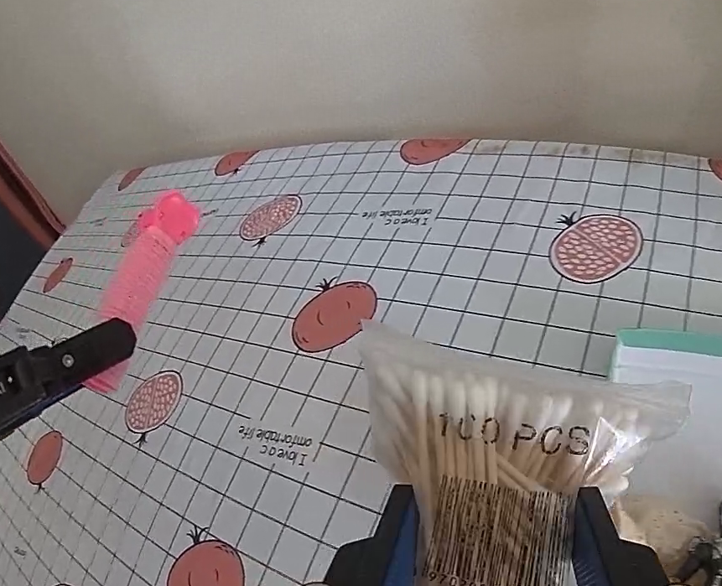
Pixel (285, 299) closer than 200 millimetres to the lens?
no

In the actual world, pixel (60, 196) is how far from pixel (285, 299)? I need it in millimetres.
approx. 1261 millimetres

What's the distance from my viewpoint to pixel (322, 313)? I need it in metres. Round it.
approx. 0.41 metres

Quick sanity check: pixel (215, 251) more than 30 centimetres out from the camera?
yes

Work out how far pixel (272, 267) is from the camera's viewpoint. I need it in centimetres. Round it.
approx. 47 centimetres

